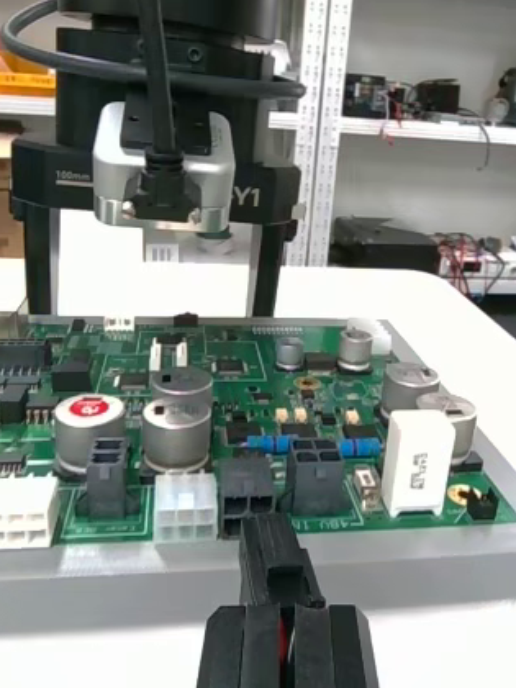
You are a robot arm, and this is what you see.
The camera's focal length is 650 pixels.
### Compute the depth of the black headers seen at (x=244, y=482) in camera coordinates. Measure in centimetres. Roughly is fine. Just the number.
17

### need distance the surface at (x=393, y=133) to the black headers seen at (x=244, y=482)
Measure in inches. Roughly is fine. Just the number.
100

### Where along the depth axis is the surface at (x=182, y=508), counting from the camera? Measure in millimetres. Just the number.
157

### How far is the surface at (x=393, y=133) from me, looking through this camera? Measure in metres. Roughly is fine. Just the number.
2.50

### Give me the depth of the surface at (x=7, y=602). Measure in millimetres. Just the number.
152

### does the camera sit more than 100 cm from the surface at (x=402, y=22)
yes

